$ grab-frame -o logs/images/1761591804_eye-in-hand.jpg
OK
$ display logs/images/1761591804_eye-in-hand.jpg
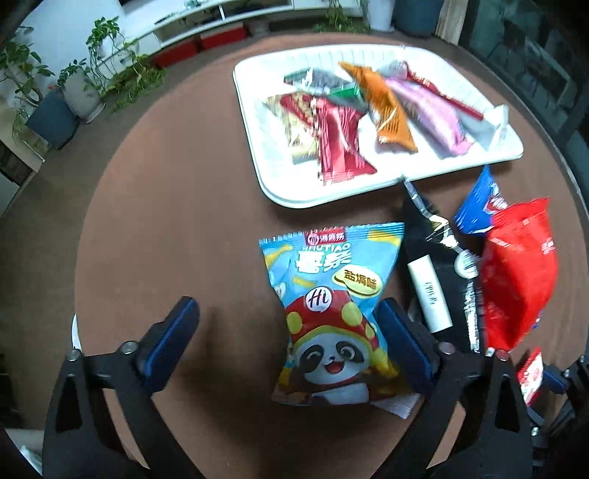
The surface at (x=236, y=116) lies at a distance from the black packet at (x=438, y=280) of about 273 mm.
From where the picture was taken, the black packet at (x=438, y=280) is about 122 mm away.
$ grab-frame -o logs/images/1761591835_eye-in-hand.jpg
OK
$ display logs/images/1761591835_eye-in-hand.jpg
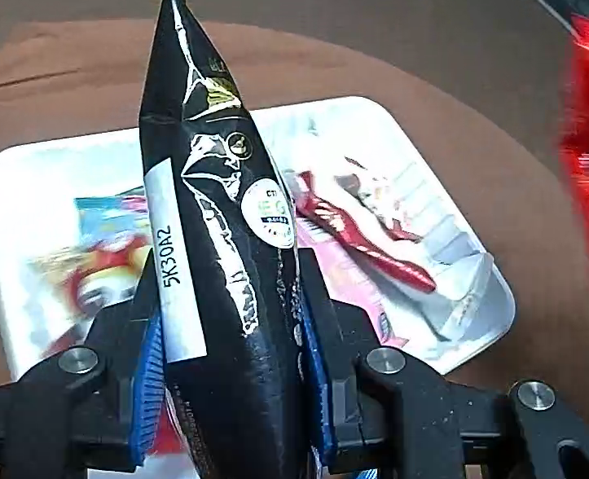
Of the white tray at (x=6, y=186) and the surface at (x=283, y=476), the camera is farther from the white tray at (x=6, y=186).
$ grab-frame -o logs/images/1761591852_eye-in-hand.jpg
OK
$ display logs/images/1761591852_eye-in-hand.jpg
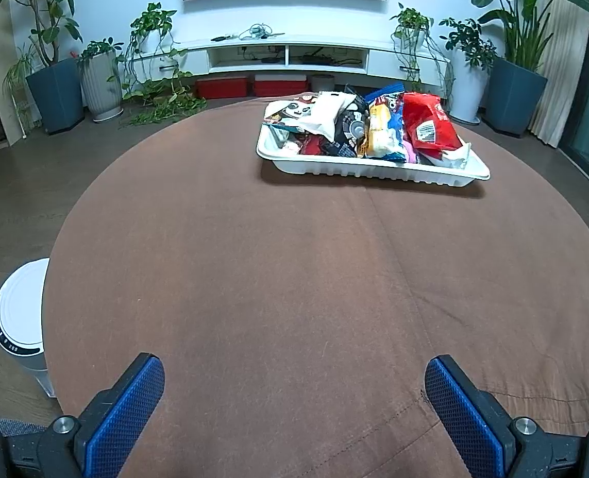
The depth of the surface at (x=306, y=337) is 197 mm.
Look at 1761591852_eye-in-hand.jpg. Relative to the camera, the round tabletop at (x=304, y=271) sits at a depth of 241 mm.
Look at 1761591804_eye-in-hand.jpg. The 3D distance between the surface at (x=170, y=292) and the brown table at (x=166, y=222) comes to 72 mm.
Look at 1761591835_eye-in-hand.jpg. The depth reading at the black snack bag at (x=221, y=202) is 102 mm.
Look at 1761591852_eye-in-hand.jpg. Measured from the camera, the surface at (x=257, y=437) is 148 mm away.
